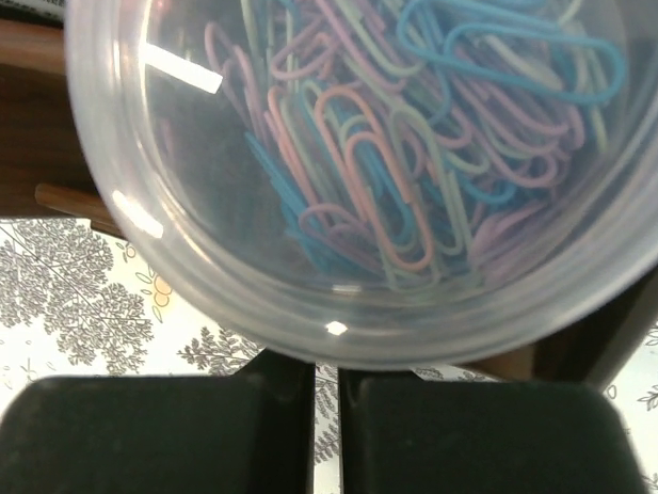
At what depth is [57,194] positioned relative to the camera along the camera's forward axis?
15.2 cm

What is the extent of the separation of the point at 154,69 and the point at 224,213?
0.03 meters

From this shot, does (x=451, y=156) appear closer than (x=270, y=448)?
No

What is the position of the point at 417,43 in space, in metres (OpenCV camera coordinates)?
(0.013, -0.031, 0.064)

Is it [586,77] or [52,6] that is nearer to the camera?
[586,77]

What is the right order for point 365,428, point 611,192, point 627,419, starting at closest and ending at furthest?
point 365,428 → point 611,192 → point 627,419

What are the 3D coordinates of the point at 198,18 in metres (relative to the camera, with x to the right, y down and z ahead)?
(-0.021, -0.036, 0.067)

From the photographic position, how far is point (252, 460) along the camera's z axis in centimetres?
3.4

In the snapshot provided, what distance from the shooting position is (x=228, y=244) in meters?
0.07

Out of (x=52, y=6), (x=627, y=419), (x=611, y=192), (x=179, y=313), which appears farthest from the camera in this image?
(x=179, y=313)

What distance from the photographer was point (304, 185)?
69mm

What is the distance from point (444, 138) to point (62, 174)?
15.5 cm

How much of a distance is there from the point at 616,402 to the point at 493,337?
135 millimetres

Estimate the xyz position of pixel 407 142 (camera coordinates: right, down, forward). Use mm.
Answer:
(12, -16, 66)

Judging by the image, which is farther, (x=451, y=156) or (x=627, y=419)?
(x=627, y=419)

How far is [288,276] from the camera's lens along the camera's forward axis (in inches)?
2.78

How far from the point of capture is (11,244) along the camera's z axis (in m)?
0.23

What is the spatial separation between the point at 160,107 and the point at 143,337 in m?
0.17

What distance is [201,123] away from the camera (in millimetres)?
69

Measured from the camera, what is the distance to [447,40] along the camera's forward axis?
0.06m

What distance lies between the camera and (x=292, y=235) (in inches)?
2.76

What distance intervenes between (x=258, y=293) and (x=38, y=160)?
0.432 feet

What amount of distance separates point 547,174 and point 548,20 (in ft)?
0.07
